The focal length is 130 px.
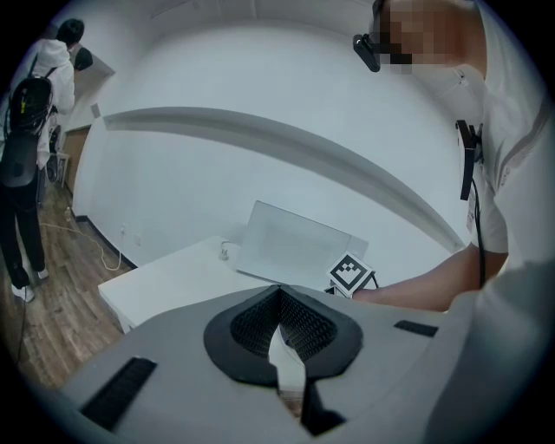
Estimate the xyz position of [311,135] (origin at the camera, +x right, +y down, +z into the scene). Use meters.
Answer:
(0.194, -0.503, 0.673)

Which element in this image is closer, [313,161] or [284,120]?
[284,120]

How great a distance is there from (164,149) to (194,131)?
1.033 feet

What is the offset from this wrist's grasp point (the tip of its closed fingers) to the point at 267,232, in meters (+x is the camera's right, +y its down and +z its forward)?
(-0.043, -0.017, 0.307)

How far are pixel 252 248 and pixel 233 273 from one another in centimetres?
11.7

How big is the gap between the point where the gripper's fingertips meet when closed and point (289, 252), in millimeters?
326

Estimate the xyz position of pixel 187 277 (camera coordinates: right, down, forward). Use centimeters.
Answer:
(-25.5, 15.6, 30.9)

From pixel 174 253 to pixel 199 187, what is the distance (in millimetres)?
604

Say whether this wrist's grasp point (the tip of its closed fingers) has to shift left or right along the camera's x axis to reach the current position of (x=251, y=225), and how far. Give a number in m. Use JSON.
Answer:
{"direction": "left", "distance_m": 0.092}

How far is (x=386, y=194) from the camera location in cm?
84.3

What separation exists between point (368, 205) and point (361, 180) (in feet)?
0.626

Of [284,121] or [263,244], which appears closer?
[263,244]

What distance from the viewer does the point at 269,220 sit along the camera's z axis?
16.25 inches

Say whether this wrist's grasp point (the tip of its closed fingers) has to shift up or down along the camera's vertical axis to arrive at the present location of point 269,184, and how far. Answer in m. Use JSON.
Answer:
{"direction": "up", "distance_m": 0.297}

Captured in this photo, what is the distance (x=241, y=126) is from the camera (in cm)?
79.2

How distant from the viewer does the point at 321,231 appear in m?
0.432

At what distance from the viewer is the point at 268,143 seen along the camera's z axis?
81.3 cm

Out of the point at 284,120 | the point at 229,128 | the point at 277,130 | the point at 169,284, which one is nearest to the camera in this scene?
the point at 169,284

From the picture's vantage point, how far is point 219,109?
633 millimetres

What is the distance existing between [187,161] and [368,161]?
124.4 cm

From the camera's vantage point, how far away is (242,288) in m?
0.364

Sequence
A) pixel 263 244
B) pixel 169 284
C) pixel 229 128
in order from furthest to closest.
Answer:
pixel 229 128
pixel 263 244
pixel 169 284

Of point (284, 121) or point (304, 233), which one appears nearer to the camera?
point (304, 233)

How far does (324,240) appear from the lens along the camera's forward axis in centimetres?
43.6

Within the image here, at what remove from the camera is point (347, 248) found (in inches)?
17.53

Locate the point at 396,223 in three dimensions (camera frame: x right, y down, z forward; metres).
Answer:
(0.969, 0.014, 0.861)

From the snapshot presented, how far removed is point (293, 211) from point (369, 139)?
27.19 inches
